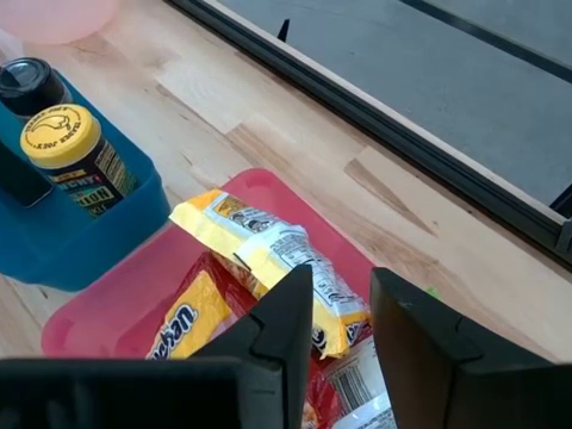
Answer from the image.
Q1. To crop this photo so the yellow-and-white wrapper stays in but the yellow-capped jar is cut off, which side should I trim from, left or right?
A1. Left.

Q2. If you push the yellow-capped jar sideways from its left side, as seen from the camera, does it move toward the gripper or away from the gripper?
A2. Toward the gripper.

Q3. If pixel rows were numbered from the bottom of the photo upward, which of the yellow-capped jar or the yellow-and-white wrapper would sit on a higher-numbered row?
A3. The yellow-capped jar.

